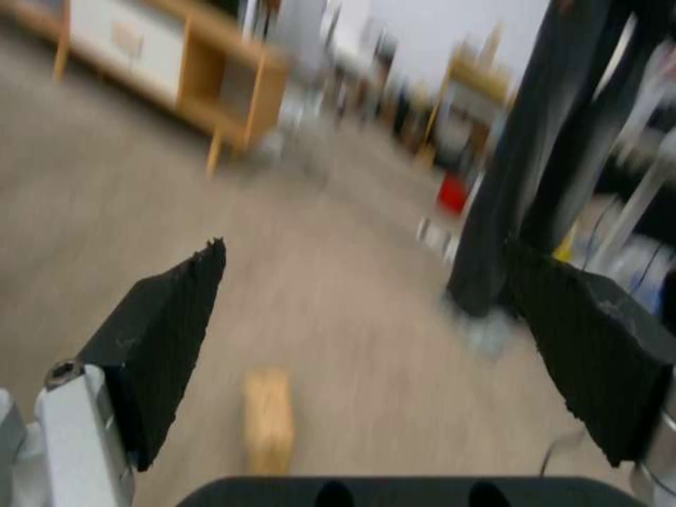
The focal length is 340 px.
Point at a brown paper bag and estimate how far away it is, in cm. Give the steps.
Pixel: (268, 422)
Opposite edges: (243, 421), (293, 421)
Size in the image = 293 - 243 = 50 px
Physical size ≈ 9.2 cm
Depth = focal length × physical size / size in the image = 340 × 9.2 / 50 = 62.6 cm
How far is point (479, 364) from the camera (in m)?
1.22
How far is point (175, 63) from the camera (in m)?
1.20
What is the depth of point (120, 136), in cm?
130.9
